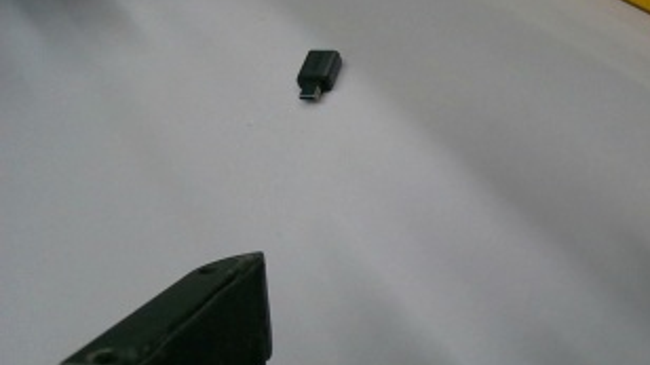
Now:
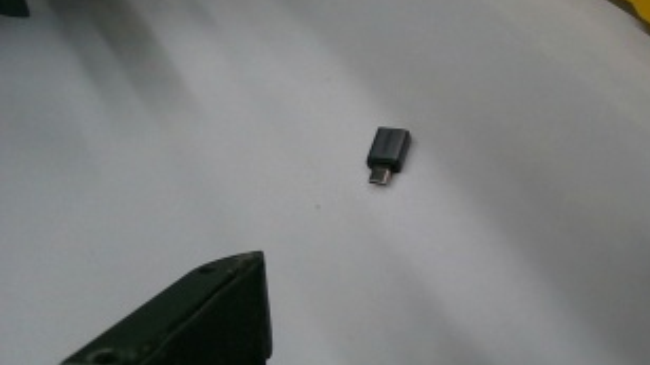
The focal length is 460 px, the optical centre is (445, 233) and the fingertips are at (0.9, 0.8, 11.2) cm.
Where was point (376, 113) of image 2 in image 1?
[307, 42]
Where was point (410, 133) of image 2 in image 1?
[340, 56]
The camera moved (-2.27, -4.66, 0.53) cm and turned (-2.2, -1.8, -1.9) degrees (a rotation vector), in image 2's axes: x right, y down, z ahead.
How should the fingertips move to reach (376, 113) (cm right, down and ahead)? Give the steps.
Same point in image 1: (307, 42)
Lens distortion: small
Without the rotation = (307, 42) rotated by (2.2, 1.8, 1.9) degrees = (327, 18)
Disparity in y = 18 - 113 = -95 px
Pixels from centre = 18 - 233 = -215 px
Depth = (focal length * move down - pixels from centre * move ahead) / disparity = (460 * (-4.66) - (-215) * 0.53) / (-95) = (-2143.6 - (-113.95)) / (-95) = -2029.65 / (-95) = 21.4 cm
Right of the camera = (x - centre x) * depth / focal length = (376 - 445) * 21.4 / 460 = -3.2 cm
Down from the camera = (y - centre y) * depth / focal length = (113 - 233) * 21.4 / 460 = -5.6 cm
From the fingertips = (right, down, depth) - fingertips = (-3.2, -5.6, 21.4) - (0.9, 0.8, 11.2) = (-4.1, -6.4, 10.2) cm
Would closing now pinch that exact spot? no
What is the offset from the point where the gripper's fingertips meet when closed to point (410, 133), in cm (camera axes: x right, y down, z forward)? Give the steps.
Same point in image 1: (340, 56)
Lens distortion: small
Without the rotation = (340, 56) rotated by (2.2, 1.8, 1.9) degrees = (360, 33)
Disparity in y = 33 - 133 = -100 px
Pixels from centre = 33 - 233 = -200 px
Depth = (focal length * move down - pixels from centre * move ahead) / disparity = (460 * (-4.66) - (-200) * 0.53) / (-100) = (-2143.6 - (-106)) / (-100) = -2037.6 / (-100) = 20.4 cm
Right of the camera = (x - centre x) * depth / focal length = (410 - 445) * 20.4 / 460 = -1.6 cm
Down from the camera = (y - centre y) * depth / focal length = (133 - 233) * 20.4 / 460 = -4.4 cm
From the fingertips = (right, down, depth) - fingertips = (-1.6, -4.4, 20.4) - (0.9, 0.8, 11.2) = (-2.5, -5.2, 9.2) cm
Would closing now pinch that exact spot? no
